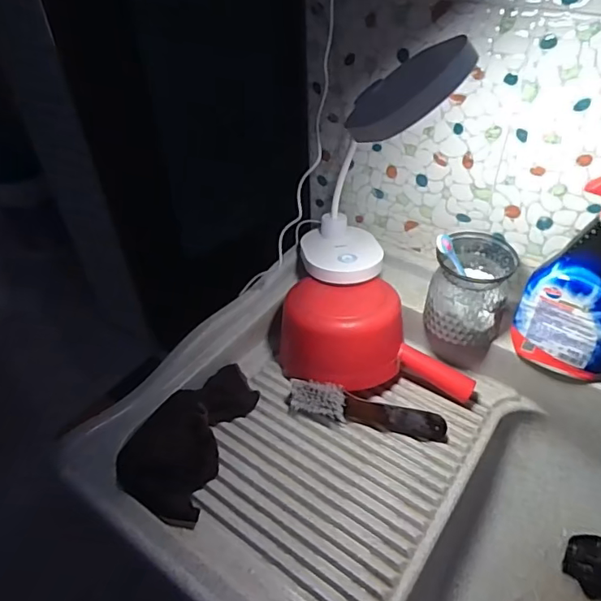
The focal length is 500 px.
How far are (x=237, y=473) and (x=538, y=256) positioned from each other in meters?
0.485

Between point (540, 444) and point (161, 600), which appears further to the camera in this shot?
point (540, 444)

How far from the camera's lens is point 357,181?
2.571 ft

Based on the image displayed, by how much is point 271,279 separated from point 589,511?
1.803ft

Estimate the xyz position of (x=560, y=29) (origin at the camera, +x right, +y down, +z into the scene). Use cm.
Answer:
(27.1, -28.2, 52.0)

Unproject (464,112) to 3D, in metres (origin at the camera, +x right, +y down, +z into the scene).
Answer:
(0.204, -0.235, 0.625)

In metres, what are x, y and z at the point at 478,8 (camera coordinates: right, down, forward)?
(0.196, -0.321, 0.549)

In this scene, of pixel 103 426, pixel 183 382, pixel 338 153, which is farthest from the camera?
pixel 338 153

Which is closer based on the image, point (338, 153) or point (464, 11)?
point (464, 11)

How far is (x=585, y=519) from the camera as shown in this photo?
676mm

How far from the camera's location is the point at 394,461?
618 millimetres

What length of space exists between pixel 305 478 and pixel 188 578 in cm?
17.4

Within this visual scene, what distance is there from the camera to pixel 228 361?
0.719 meters

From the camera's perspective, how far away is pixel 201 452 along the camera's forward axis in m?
0.600

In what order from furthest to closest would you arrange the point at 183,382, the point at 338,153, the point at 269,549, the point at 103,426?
the point at 338,153
the point at 183,382
the point at 103,426
the point at 269,549

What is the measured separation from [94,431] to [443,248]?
1.616 ft

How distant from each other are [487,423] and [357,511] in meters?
0.226

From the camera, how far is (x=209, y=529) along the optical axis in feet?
1.770

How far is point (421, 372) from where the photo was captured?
69.3cm

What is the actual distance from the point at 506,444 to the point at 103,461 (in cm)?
54.2

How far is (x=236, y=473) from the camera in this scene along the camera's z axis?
1.959 feet

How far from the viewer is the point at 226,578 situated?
0.488 metres

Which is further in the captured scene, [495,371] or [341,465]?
[495,371]
